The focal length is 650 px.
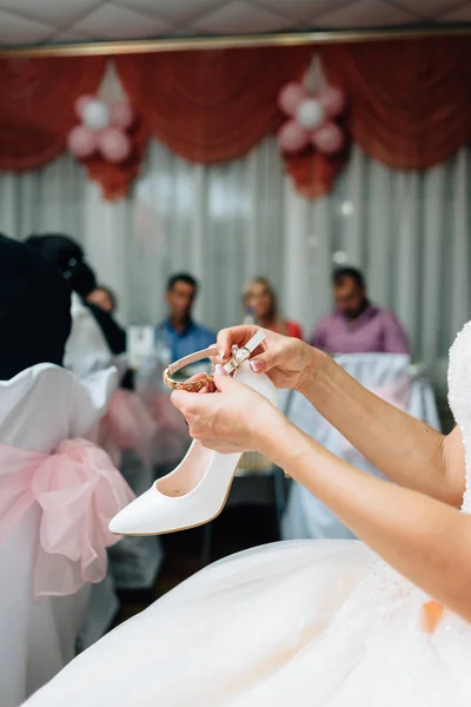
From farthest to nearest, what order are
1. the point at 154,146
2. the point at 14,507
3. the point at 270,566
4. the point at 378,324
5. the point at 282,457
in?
the point at 154,146, the point at 378,324, the point at 14,507, the point at 270,566, the point at 282,457

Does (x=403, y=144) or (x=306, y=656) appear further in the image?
(x=403, y=144)

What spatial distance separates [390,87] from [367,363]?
2.77m

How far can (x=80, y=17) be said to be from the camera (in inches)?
164

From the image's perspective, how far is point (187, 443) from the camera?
102 inches

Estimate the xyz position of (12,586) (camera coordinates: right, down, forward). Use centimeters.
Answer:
(-38, 40, 113)

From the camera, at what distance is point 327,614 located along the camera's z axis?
32.3 inches

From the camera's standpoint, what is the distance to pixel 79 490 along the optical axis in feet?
3.86

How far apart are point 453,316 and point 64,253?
3087 millimetres

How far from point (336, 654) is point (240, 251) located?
4.17 meters

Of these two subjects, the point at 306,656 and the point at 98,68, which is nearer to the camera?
the point at 306,656

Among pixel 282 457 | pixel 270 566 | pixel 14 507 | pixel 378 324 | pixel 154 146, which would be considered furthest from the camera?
pixel 154 146

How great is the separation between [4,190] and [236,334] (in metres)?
4.42

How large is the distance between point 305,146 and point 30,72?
2.02 m

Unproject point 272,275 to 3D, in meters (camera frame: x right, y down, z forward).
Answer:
(0.27, -0.57, 4.73)

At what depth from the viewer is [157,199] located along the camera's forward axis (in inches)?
189

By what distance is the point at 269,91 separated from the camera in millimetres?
4477

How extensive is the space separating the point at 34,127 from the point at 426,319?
3.10 metres

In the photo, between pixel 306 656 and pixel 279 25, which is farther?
pixel 279 25

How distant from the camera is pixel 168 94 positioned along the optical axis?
4.55 meters

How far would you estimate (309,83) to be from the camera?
455 centimetres

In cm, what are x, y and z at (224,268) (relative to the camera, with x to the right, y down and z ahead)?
(-8, -62, 477)

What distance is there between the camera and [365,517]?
2.14 feet
